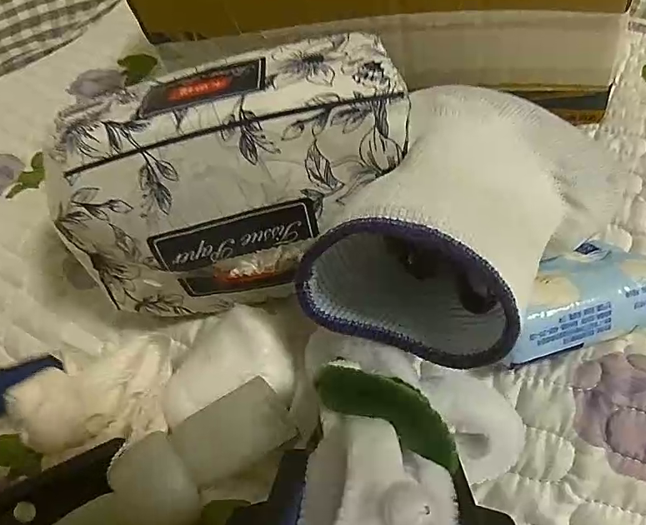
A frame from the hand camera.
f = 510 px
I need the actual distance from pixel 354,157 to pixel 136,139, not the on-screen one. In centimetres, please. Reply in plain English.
About 6.2 cm, straight-line.
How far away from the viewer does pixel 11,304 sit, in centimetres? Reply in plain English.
The depth is 21.6 cm.
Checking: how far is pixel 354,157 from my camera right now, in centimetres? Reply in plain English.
I'd say 14.2 cm.
